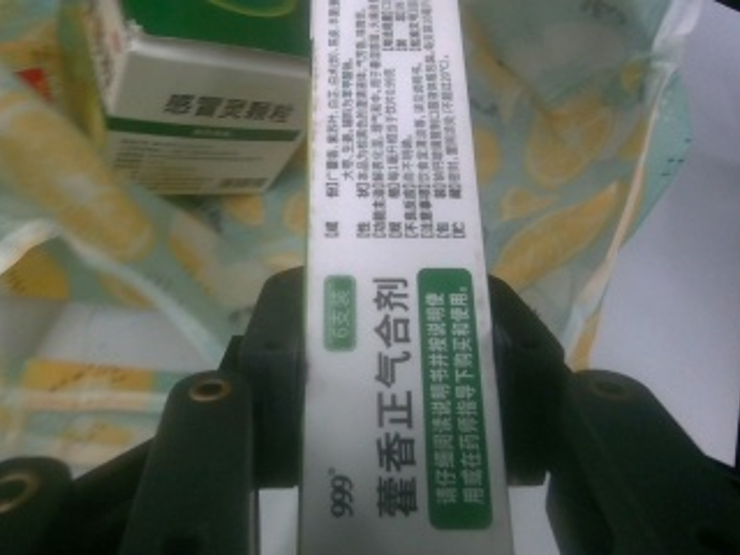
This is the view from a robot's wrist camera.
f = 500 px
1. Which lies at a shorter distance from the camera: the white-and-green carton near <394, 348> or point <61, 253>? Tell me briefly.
It's the white-and-green carton near <394, 348>.
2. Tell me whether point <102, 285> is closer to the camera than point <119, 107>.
no
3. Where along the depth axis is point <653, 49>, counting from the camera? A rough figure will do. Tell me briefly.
17 cm from the camera.
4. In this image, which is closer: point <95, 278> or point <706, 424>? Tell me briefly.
I'd say point <95, 278>.
